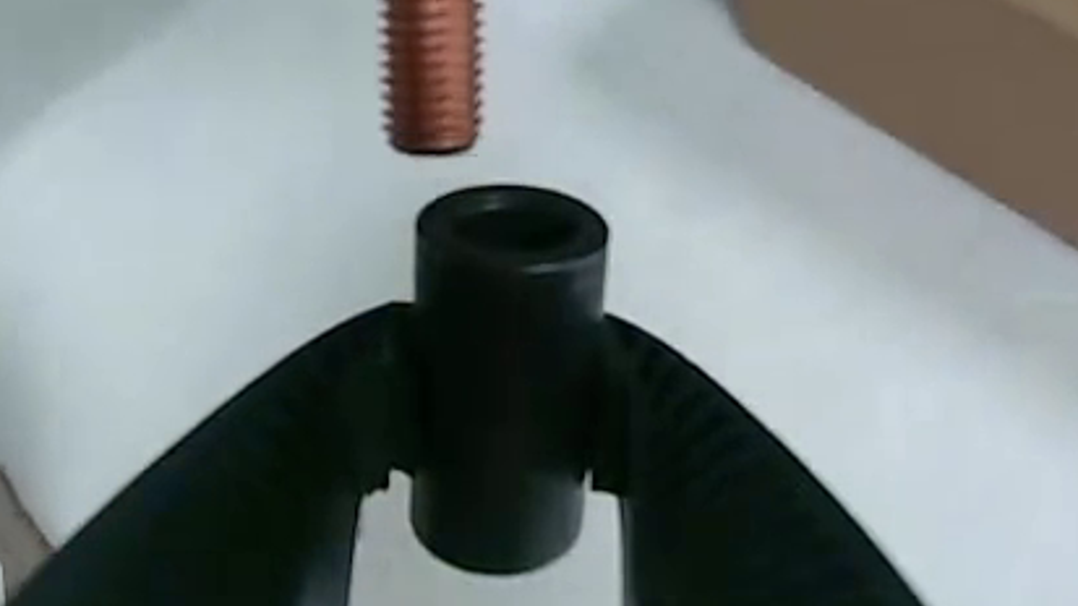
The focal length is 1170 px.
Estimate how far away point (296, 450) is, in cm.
11.0
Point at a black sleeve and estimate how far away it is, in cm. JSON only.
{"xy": [507, 374], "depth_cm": 12.7}
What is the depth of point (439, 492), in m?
0.135
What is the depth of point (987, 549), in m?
0.238
